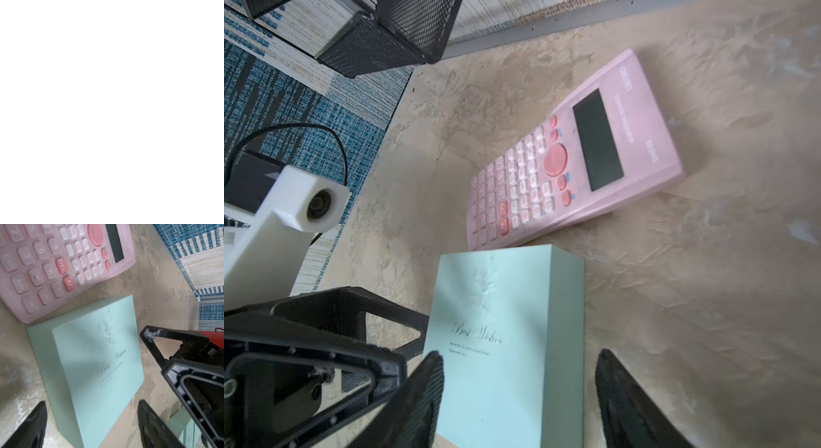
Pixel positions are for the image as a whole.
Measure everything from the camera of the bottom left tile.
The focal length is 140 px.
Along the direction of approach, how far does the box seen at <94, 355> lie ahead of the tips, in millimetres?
17 millimetres
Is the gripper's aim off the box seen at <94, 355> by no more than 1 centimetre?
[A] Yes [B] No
B
